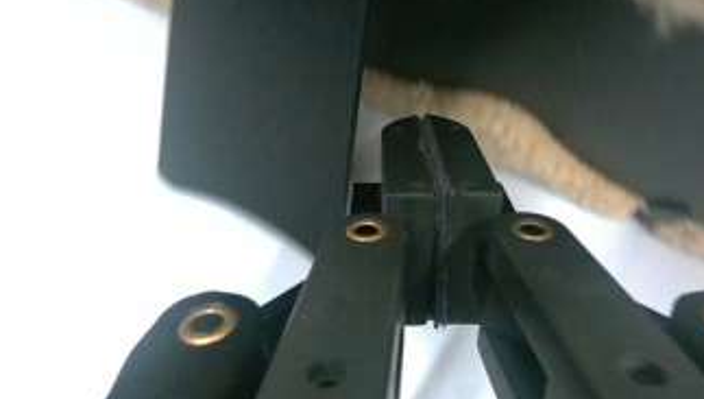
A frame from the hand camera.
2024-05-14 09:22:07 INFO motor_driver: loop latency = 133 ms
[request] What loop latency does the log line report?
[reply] 133 ms
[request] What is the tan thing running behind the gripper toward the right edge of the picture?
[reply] A fuzzy, rope-like strip
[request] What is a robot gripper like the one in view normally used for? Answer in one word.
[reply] Grasping
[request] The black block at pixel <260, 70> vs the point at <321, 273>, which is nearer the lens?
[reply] the point at <321, 273>
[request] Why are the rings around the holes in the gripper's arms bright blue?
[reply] They aren't blue; the rings are a brassy gold colour.
